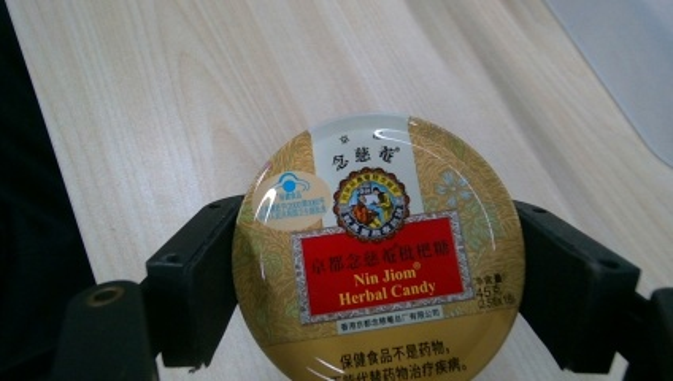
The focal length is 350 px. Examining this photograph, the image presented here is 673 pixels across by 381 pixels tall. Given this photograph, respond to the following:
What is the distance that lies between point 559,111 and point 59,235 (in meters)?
0.286

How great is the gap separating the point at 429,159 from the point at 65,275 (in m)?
0.236

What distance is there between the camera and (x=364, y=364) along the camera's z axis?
75mm

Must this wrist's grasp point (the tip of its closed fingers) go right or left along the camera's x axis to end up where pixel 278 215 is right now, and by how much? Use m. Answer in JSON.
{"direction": "left", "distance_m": 0.022}

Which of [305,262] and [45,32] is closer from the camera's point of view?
[305,262]

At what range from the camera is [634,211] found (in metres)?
0.146

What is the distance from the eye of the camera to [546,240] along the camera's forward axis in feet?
0.248

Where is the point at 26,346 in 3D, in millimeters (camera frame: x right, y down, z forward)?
(-181, 91, 200)

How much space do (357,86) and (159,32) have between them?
0.327ft

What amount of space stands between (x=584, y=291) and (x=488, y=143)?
9.9 cm

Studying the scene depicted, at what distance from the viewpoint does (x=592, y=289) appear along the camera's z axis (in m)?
0.063

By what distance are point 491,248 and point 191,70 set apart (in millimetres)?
149

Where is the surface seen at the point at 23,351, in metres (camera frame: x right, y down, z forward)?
(-0.181, 0.094, 0.199)

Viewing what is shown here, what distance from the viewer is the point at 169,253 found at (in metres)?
0.068

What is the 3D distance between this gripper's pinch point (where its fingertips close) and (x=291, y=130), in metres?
0.061

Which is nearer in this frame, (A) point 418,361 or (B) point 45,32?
(A) point 418,361

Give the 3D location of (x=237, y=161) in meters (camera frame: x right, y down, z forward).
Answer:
(-0.043, -0.013, 0.151)

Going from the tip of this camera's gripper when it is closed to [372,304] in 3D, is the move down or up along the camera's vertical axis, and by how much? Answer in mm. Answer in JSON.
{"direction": "down", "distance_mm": 19}

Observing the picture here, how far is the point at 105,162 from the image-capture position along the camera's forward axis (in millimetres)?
151

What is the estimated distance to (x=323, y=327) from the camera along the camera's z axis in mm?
76

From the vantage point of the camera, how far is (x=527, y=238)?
3.24 inches

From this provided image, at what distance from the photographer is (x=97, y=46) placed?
0.537 ft

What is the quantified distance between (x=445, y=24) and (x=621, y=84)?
0.086 meters

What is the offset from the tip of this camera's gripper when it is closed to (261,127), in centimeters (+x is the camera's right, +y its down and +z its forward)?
(-4.2, -3.4, 4.2)
